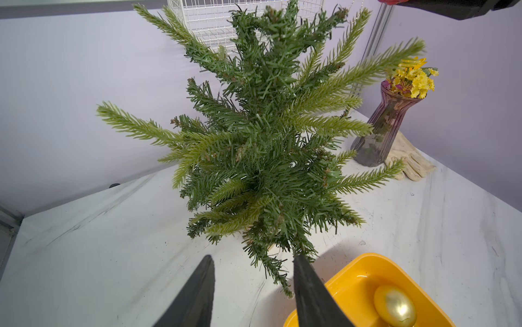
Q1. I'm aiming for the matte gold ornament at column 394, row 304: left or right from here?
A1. My answer: right.

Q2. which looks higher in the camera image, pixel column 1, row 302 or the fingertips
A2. In the camera image, the fingertips appear higher than pixel column 1, row 302.

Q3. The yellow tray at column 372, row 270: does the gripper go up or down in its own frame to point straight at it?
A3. Move down.

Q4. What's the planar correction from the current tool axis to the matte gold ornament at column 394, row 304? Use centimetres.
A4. You'd move 22.1 centimetres right and 23.8 centimetres down.

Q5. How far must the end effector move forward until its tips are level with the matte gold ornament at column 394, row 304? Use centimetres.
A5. Looks like 10.2 centimetres.

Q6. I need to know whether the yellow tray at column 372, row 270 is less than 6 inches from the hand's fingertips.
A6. No

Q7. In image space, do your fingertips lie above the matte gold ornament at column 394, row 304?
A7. Yes.

